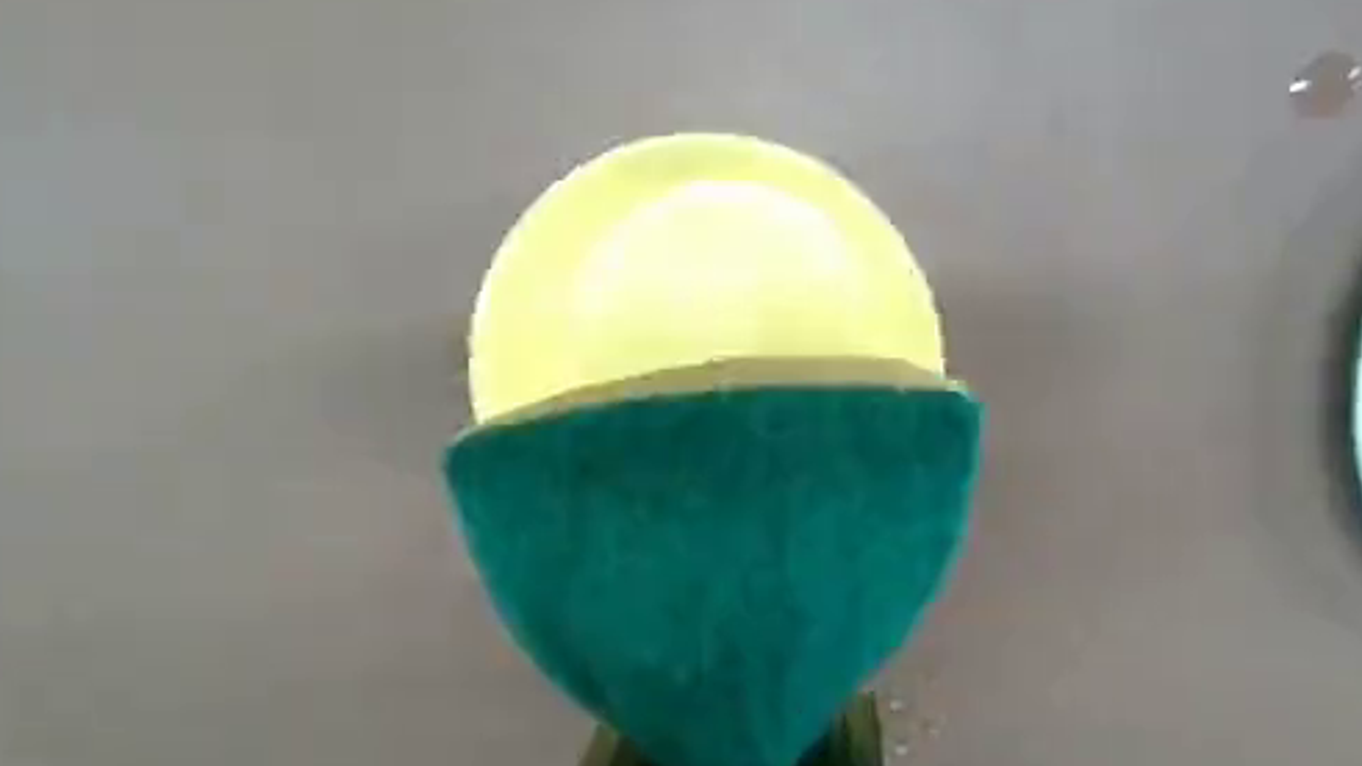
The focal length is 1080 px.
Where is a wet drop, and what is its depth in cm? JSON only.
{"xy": [1327, 84], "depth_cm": 29.5}
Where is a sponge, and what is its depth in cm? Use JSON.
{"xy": [717, 542], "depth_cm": 12.1}
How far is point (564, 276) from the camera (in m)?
0.286
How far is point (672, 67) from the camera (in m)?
0.297
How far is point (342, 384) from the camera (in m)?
0.316
